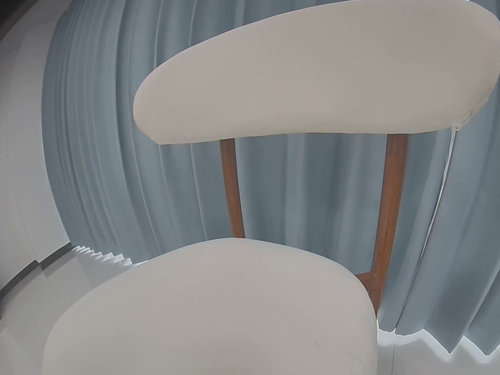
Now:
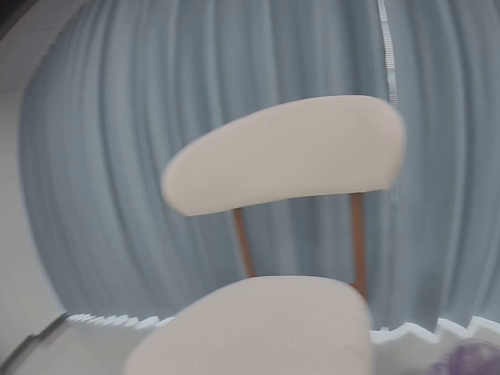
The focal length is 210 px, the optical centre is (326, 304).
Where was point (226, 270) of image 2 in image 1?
[221, 225]
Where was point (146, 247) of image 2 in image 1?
[145, 185]
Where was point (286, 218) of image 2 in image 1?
[299, 169]
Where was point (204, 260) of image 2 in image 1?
[201, 208]
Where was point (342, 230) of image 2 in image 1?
[370, 200]
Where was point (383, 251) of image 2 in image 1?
[416, 238]
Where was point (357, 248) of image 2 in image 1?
[383, 224]
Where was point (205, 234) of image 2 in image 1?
[205, 178]
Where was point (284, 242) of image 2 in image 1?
[294, 201]
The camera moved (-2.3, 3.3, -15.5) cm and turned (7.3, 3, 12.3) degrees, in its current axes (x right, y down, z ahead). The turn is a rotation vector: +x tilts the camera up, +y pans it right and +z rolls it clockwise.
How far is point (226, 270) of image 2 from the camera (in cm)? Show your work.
Match in image 1: (221, 225)
Lens distortion: too large to triangulate
Estimated depth ~ 86.4 cm
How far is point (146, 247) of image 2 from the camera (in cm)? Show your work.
Match in image 1: (145, 185)
Lens distortion: too large to triangulate
Estimated depth ~ 82.7 cm
